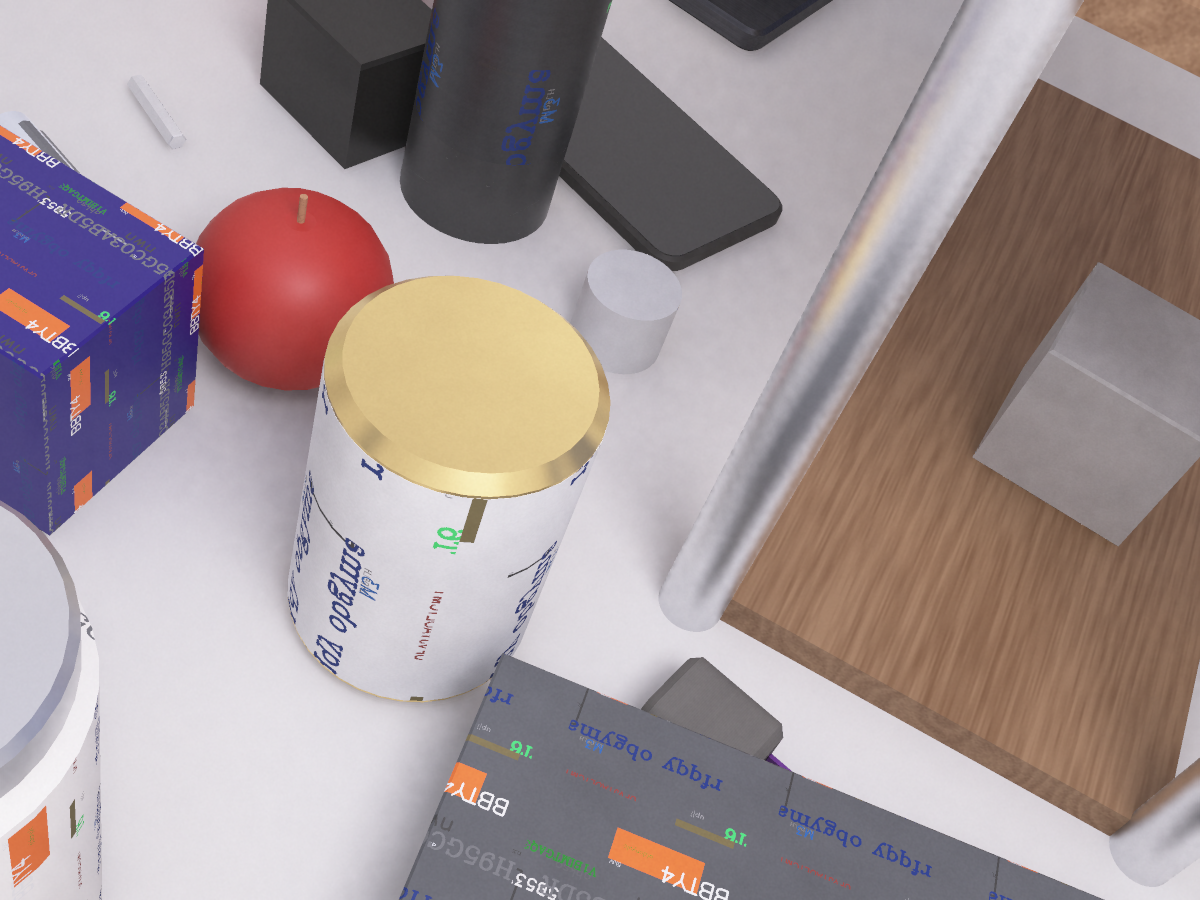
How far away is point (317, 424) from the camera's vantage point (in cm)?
37.5

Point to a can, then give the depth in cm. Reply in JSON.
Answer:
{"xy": [439, 482], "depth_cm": 35.0}

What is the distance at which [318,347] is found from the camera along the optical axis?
45.8cm

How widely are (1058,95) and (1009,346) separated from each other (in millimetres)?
191

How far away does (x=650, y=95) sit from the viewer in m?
0.634

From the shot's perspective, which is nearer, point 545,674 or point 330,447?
point 330,447

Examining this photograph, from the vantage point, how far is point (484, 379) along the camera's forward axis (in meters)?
0.370

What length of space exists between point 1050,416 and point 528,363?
0.219 meters

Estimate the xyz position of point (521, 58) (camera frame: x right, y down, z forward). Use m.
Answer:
(-0.027, -0.133, 0.496)

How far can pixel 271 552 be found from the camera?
0.452m

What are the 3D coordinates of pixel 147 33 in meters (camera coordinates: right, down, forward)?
(-0.182, -0.167, 0.589)

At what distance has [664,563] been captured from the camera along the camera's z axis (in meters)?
0.488

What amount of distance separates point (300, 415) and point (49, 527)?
3.57 inches

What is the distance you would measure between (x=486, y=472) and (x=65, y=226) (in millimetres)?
156

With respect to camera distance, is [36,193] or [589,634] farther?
[589,634]

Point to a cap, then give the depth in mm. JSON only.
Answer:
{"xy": [627, 309], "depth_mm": 517}

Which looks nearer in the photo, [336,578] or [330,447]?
[330,447]

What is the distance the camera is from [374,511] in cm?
36.4

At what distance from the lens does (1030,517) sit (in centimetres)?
52.7
